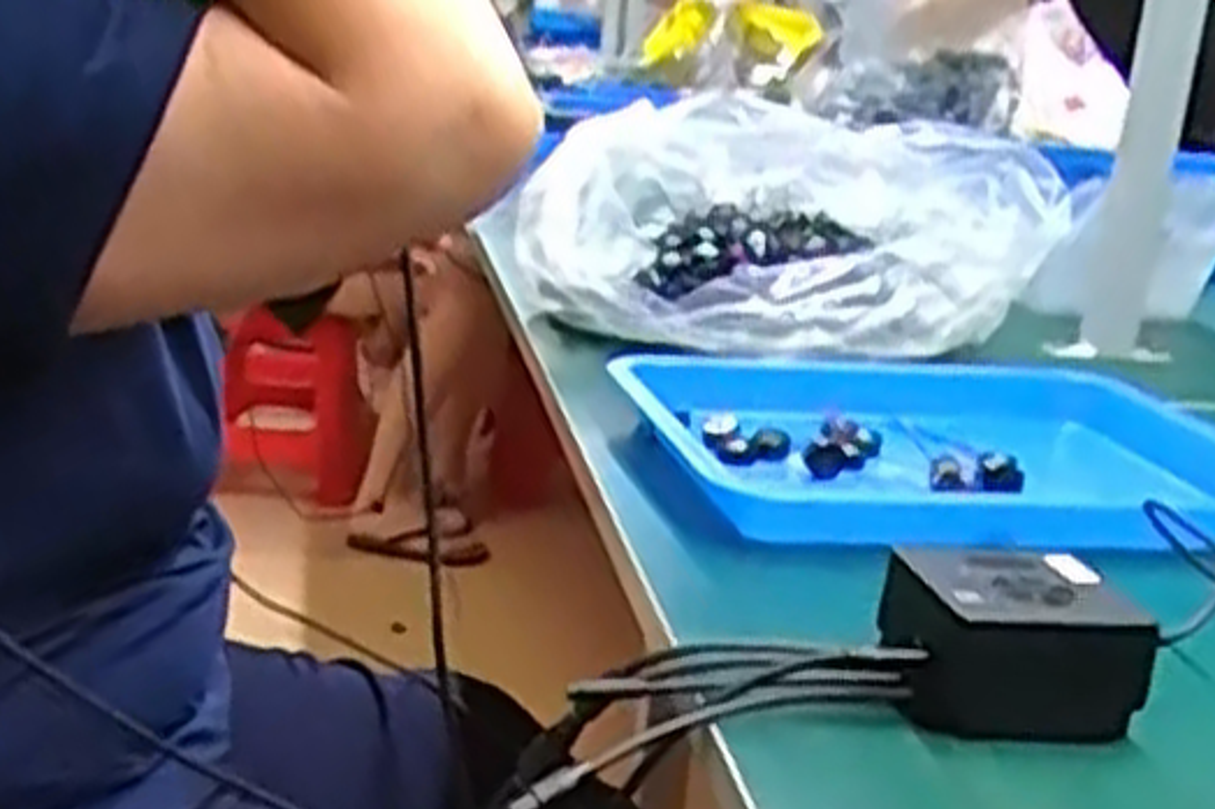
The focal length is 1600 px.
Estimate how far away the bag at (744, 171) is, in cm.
114.4
